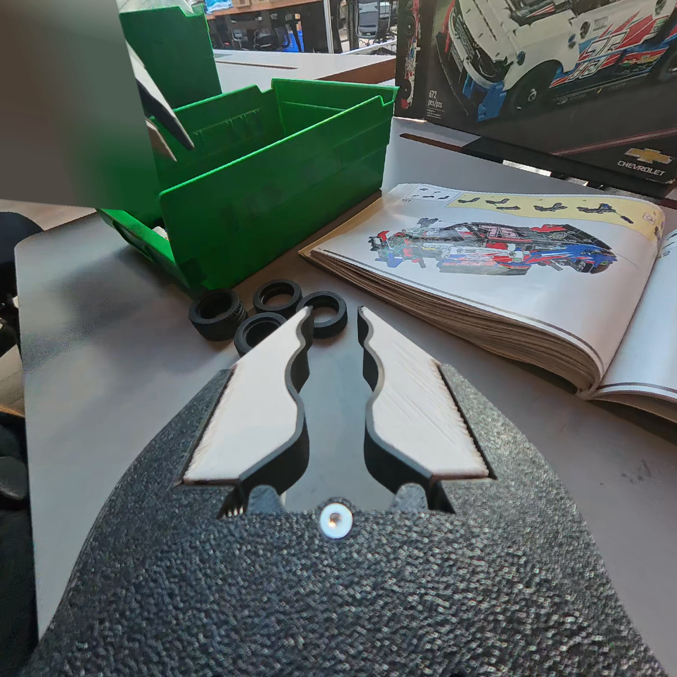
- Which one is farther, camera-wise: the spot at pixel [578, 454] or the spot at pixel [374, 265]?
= spot at pixel [374, 265]
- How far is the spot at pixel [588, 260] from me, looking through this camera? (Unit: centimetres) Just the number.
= 20.0
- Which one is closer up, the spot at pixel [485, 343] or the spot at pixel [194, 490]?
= spot at pixel [194, 490]
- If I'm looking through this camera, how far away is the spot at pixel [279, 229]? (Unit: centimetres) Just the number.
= 28.2
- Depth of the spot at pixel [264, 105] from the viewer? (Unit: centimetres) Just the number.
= 40.2
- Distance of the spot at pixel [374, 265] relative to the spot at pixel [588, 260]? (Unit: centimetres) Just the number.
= 15.2
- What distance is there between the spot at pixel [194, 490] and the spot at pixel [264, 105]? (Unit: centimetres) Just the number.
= 50.3
